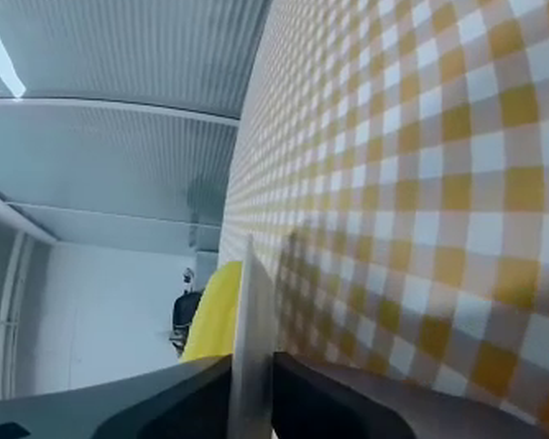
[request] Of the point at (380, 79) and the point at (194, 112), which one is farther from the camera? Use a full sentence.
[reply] Between the point at (194, 112) and the point at (380, 79), the one lying at greater depth is the point at (194, 112).
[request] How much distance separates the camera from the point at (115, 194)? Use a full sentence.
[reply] The range from the camera to the point at (115, 194) is 1.327 m.
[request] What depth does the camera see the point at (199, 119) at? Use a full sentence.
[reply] The depth of the point at (199, 119) is 0.828 m.
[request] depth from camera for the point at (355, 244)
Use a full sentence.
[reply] The point at (355, 244) appears at a camera distance of 0.110 m.
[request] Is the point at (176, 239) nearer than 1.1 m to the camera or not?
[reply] no
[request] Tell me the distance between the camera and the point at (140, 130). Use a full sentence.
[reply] The estimated depth of the point at (140, 130) from the camera is 0.862 m.
